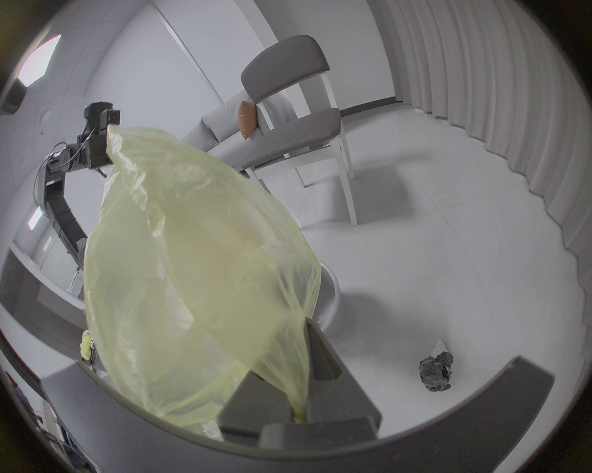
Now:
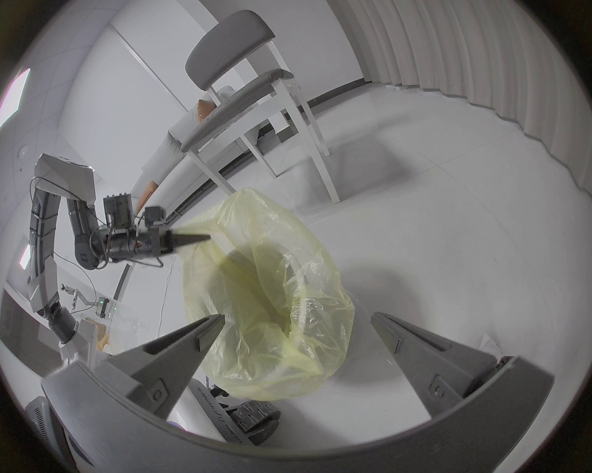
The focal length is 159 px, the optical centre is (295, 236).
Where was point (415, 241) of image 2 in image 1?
[405, 268]
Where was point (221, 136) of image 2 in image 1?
[278, 164]
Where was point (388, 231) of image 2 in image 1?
[388, 257]
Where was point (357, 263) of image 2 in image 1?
[362, 275]
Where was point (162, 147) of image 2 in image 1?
[193, 132]
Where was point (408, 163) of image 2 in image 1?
[416, 202]
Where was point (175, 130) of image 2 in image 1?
[209, 119]
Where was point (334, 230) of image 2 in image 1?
[349, 247]
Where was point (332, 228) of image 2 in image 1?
[348, 245]
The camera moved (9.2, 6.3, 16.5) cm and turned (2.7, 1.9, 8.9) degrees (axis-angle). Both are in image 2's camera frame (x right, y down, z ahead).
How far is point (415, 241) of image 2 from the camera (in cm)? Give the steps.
Same point in image 1: (405, 268)
Lens distortion: too large to triangulate
Estimated depth: about 35.2 cm
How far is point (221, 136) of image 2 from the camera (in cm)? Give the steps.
Same point in image 1: (278, 164)
Lens distortion: too large to triangulate
Estimated depth: about 37.8 cm
